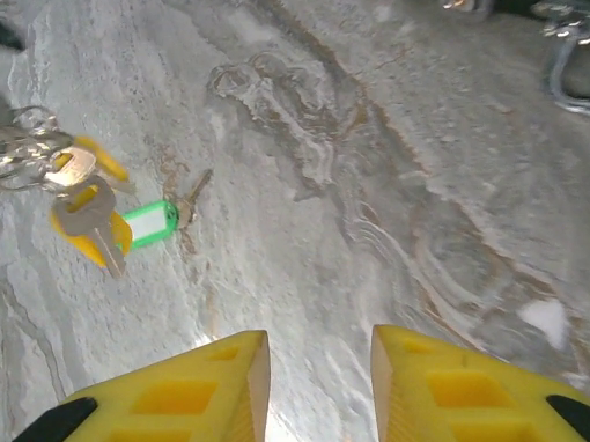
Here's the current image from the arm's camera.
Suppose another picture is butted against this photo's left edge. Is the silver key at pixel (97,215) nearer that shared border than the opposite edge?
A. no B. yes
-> B. yes
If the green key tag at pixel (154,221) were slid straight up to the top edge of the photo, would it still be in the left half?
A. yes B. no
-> A. yes
